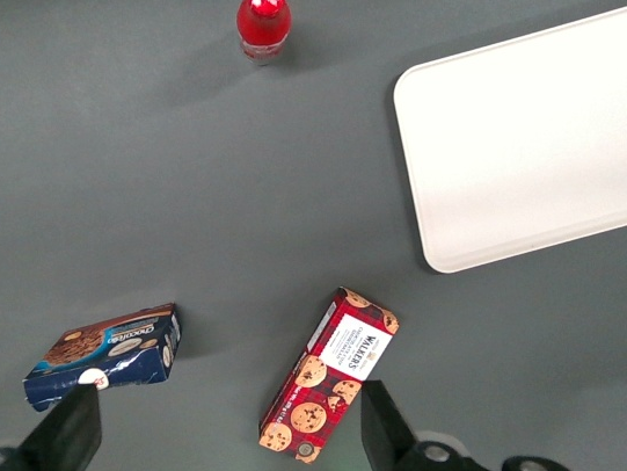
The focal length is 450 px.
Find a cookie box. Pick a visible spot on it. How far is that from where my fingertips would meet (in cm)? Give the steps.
Where the fingertips would meet: at (226, 382), depth ≈ 16.3 cm
Cookie box: at (355, 331), depth ≈ 56.2 cm
Forward = object depth - fingertip depth = 56.2 - 16.3 = 39.9 cm
Right of the fingertips ≈ 13.2 cm
Down from the fingertips ≈ 6.4 cm
Distance = √(forward² + right² + down²) = √(39.9² + 13.2² + 6.4²) = 42.5 cm
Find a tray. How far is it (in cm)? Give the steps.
Position in the image: (512, 124)
Edge pixels: (501, 43), (556, 243)
Apparent span = √((556 - 501)² + (243 - 43)²) = 207 px
True span ≈ 26.7 cm
Distance = focal length · true span / apparent span = 450 · 26.7 / 207 = 58.0 cm
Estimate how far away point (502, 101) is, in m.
0.55
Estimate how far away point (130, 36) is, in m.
0.52
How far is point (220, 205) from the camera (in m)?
0.57
